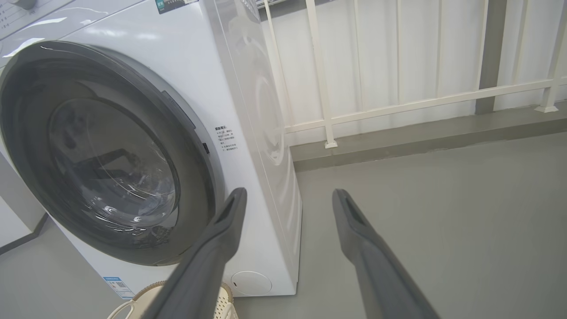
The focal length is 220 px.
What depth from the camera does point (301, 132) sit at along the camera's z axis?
1415 mm

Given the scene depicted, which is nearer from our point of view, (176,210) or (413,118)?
(176,210)

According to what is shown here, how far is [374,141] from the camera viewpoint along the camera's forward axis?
1268 mm

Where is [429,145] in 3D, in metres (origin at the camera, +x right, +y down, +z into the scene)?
(0.785, -0.169, 1.133)

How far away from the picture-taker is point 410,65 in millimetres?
1158

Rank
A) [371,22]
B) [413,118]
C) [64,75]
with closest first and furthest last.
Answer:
[64,75] → [371,22] → [413,118]

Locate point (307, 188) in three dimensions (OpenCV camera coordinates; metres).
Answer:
(0.134, 0.063, 1.131)

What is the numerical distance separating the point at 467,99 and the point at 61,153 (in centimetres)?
173.1

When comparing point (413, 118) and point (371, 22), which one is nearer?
point (371, 22)

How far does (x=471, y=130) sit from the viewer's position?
110.0cm

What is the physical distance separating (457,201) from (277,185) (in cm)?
70.0

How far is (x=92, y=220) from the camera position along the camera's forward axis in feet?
1.709

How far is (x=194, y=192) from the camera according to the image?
1.350ft

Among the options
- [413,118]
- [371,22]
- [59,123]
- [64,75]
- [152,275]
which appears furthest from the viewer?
[413,118]

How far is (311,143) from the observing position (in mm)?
1443

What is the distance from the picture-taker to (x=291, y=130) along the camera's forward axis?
1345mm

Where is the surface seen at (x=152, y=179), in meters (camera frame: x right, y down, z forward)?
(-0.278, 0.006, 0.468)

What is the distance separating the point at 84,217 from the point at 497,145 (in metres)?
1.688

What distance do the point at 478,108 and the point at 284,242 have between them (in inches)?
59.14

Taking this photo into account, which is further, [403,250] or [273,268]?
[403,250]

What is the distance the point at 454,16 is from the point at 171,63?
139.2 cm

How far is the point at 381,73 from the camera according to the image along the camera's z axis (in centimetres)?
119.4

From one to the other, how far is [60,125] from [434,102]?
5.054 feet
